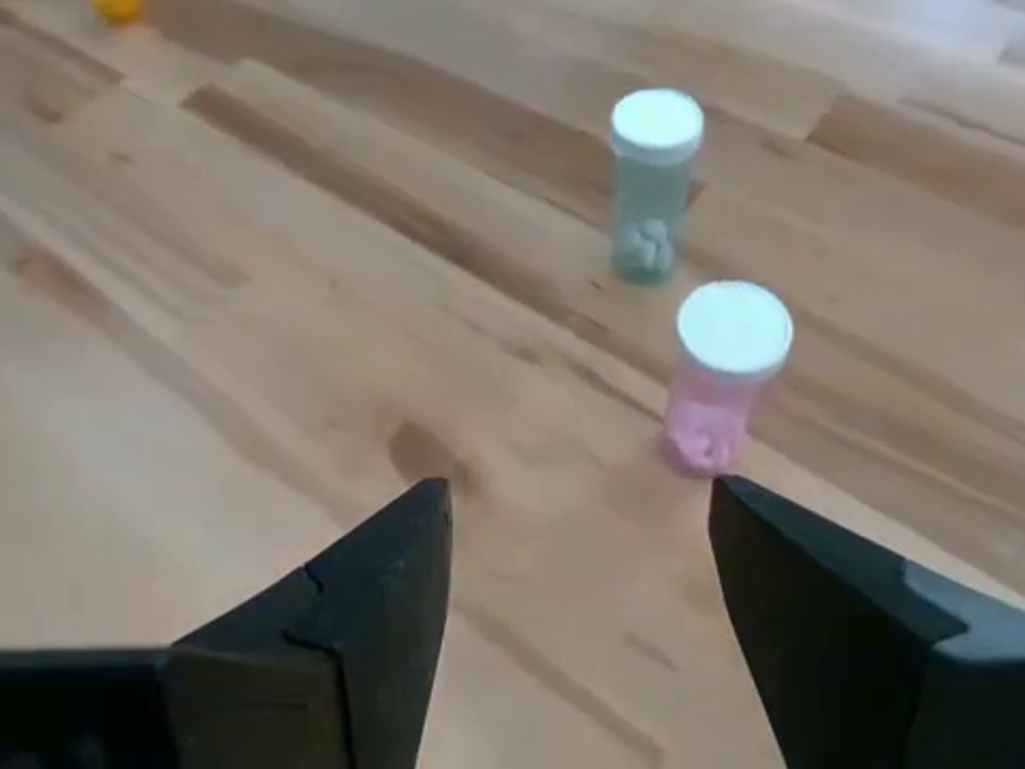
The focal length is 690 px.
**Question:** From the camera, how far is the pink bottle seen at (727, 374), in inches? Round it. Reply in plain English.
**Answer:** The pink bottle seen at (727, 374) is at a depth of 6 in.

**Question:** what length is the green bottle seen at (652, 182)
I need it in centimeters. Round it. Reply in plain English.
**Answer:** The span of the green bottle seen at (652, 182) along its longest direction is 7 cm.

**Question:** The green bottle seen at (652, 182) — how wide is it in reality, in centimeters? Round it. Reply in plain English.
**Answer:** To grasp the green bottle seen at (652, 182), the gripper must open about 2 cm.

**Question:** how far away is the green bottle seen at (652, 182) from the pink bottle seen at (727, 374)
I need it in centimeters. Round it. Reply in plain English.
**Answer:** Measured point to point, the pink bottle seen at (727, 374) and the green bottle seen at (652, 182) are 8 cm apart.

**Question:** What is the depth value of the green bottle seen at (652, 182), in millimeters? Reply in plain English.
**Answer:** The green bottle seen at (652, 182) sits 206 mm from the camera.

